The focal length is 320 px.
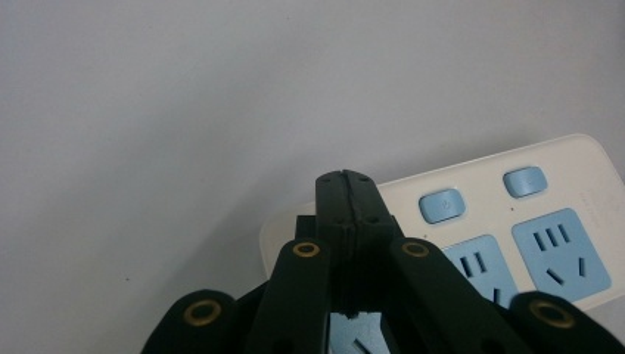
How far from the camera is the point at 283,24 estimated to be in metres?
0.185

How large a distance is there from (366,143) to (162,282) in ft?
0.383

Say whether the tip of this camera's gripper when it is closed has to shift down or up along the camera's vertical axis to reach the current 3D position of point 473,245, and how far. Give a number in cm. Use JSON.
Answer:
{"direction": "down", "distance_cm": 2.0}

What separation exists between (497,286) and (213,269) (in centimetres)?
11.8

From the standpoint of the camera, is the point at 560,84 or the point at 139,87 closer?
the point at 139,87

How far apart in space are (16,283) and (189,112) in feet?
0.333

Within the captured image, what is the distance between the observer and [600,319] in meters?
0.157

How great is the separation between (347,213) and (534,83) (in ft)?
0.600

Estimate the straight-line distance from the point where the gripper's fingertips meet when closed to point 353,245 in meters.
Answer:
0.037

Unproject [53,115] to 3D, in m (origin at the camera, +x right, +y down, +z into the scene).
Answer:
(-0.125, -0.030, 0.153)

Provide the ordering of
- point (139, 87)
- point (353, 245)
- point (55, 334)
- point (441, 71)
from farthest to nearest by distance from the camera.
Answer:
point (441, 71), point (139, 87), point (55, 334), point (353, 245)

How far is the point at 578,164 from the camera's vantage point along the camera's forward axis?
147 mm

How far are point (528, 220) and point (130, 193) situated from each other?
177 millimetres

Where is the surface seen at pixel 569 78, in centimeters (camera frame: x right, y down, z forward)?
(16.2, -6.2, 20.0)

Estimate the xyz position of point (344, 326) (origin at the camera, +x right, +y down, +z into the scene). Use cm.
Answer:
(1.0, 4.7, 10.0)

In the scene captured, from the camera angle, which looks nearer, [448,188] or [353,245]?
[353,245]

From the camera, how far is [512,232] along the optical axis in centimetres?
13.3

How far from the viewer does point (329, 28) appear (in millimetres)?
188

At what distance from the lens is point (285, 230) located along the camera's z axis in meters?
0.123

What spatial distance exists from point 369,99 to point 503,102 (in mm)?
83

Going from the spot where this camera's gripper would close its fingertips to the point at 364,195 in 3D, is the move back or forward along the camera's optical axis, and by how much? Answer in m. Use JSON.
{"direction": "back", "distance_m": 0.024}

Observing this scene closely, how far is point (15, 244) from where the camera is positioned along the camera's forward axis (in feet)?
0.443

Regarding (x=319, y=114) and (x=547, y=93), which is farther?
(x=547, y=93)

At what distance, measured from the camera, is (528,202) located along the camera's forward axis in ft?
0.452

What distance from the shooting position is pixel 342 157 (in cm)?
16.5

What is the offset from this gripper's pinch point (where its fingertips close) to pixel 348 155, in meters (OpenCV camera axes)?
(0.009, -0.019, 0.052)

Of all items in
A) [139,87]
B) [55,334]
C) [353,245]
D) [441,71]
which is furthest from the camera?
[441,71]
